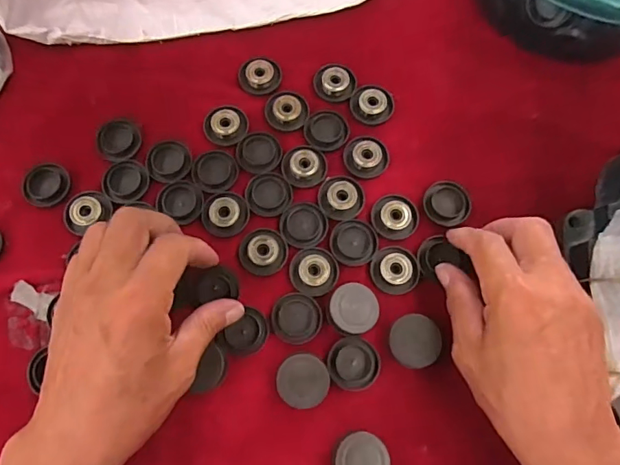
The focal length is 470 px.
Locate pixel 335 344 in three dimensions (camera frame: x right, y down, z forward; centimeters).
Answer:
(1.7, 7.3, 31.4)

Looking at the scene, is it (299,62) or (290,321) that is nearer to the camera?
(290,321)

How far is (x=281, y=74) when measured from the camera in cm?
37.3

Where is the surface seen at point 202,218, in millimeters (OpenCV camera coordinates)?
(-76, -10, 334)

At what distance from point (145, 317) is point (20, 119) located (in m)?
0.219

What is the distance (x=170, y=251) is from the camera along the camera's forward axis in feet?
0.846

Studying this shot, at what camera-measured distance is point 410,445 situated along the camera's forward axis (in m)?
0.301

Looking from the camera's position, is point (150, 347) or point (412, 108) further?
point (412, 108)

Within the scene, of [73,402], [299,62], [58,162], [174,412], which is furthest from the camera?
[299,62]

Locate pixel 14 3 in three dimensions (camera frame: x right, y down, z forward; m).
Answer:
(-0.234, -0.181, 0.367)

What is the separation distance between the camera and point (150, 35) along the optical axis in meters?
0.369

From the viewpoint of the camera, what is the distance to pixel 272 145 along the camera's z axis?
1.150 feet

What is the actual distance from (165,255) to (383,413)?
0.169m

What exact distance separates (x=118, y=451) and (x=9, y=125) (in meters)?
0.257

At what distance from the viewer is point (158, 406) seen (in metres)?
0.244

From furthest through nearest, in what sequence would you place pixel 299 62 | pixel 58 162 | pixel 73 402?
pixel 299 62 > pixel 58 162 > pixel 73 402

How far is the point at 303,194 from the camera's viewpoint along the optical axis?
0.342m

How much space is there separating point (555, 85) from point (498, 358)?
227 millimetres

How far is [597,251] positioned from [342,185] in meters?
0.167

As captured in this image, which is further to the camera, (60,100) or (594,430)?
(60,100)

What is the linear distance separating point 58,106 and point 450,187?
0.299 meters

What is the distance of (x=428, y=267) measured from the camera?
1.074ft

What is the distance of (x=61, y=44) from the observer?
1.198ft
